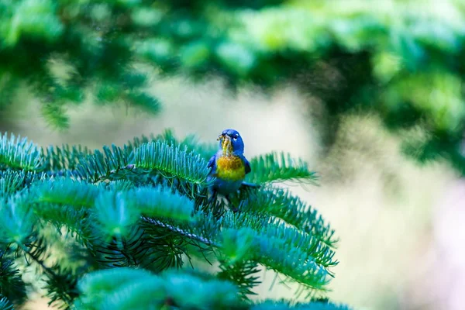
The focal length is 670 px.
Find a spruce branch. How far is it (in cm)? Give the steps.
Pixel: (280, 169)
Edge pixels: (250, 166), (315, 173)
Size in pixels = √((315 − 250)² + (173 − 166)²) = 65 px
Real size ≈ 7.6 cm
Distance from the camera = focal length × real size / size in pixels = 670 × 7.6 / 65 = 78.3 cm
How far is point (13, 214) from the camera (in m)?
0.556
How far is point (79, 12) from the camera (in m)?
1.026
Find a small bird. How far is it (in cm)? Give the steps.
Pixel: (228, 165)
Edge pixels: (230, 207), (232, 129)
Size in pixels = √((232 − 230)² + (207 − 129)²) = 78 px
Real size ≈ 9.0 cm
Distance from the camera = focal length × real size / size in pixels = 670 × 9.0 / 78 = 77.3 cm
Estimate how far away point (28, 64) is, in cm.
100.2
